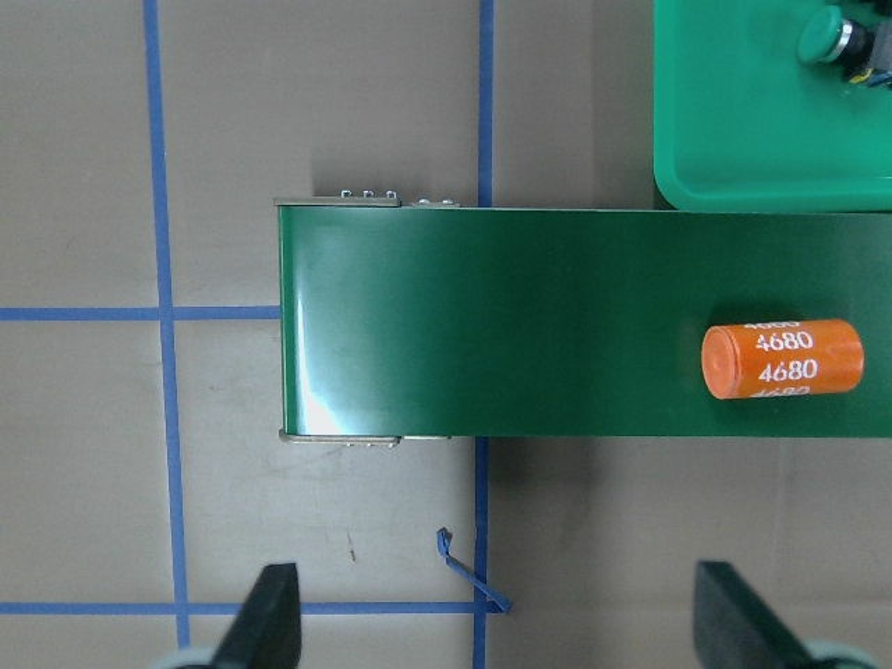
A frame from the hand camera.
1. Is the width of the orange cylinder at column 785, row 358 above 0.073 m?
No.
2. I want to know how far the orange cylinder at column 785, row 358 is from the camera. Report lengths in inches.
14.9
